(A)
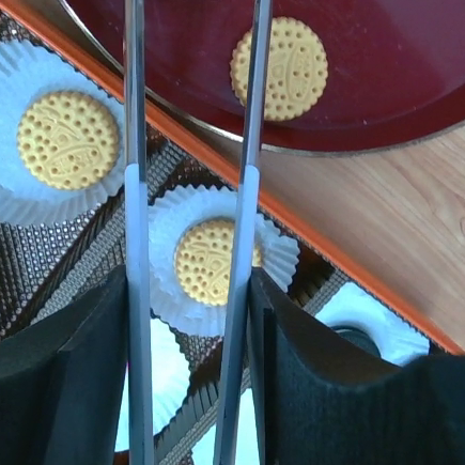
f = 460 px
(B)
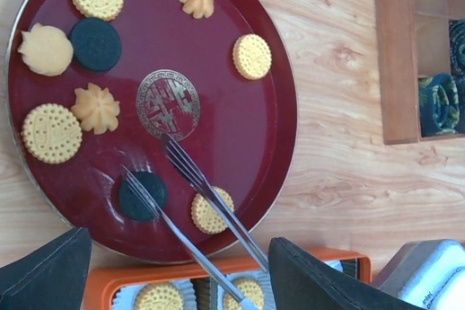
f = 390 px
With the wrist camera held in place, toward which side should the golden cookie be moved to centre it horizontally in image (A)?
right
